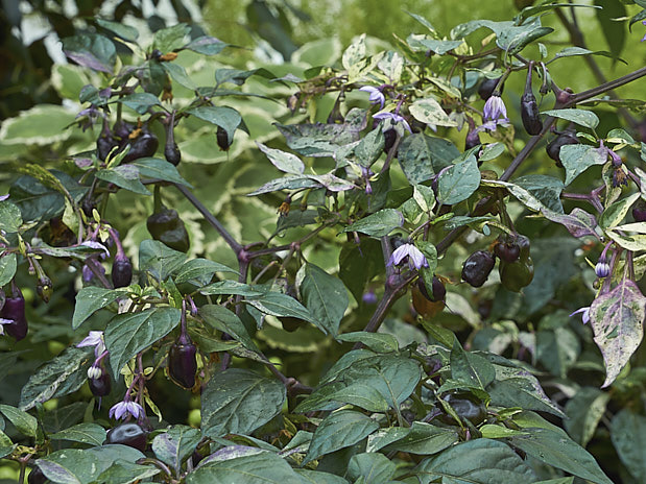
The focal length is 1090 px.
Tell me the distance between the camera and the branch at [210, 218]. (in cm) Return JSON.
Answer:
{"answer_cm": 61.1}
Say the depth of the small green leaf at [137, 333]. (in cm) Return JSON.
Answer:
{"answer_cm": 46.0}
Which is at less depth: the drooping pepper at [183, 359] or the green leaf at [254, 482]? Return JSON.
Answer:
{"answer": "green leaf"}
Which lies at a shorter distance from the camera: pixel [353, 256] or pixel [244, 401]? Return JSON.
Answer:
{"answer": "pixel [244, 401]"}
How much distance separates the camera from pixel [213, 396]? (in cm) Return JSON.
Answer:
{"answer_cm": 50.8}
